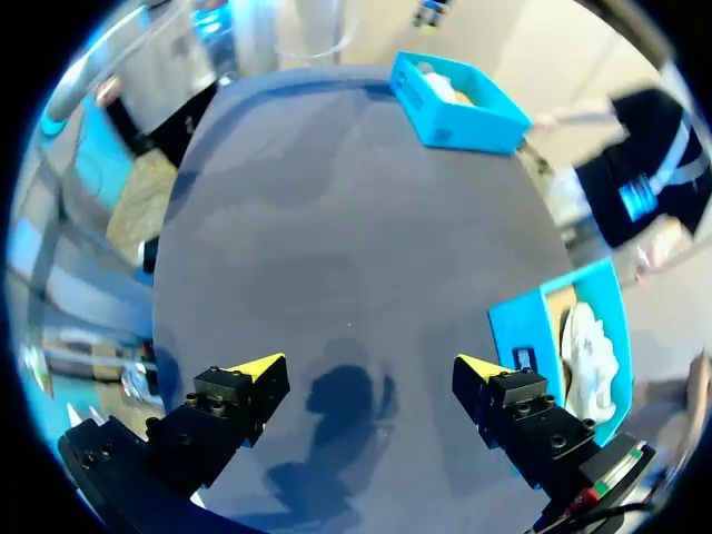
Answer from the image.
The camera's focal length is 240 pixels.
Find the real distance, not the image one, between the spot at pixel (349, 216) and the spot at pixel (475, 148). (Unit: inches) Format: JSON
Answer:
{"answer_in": 16.1}
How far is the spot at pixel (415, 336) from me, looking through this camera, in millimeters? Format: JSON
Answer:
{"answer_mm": 360}
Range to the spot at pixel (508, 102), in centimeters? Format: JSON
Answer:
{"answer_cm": 46.3}
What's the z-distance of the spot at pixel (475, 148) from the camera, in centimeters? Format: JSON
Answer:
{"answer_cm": 52.3}
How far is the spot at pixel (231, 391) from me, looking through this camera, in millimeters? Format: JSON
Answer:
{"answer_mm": 65}
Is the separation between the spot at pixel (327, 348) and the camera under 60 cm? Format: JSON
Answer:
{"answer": true}
